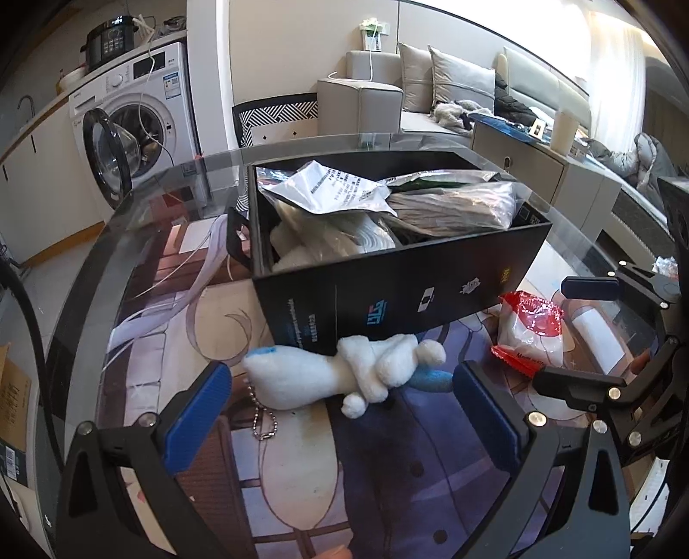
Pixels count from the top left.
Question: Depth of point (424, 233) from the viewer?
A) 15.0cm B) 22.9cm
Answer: A

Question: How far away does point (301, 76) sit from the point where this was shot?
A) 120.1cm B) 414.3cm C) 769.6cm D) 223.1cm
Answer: A

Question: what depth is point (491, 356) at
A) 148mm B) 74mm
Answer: A

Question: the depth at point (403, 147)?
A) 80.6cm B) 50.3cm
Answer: B

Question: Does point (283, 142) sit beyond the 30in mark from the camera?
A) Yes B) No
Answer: B

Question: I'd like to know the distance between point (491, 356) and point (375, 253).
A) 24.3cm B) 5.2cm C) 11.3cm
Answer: C

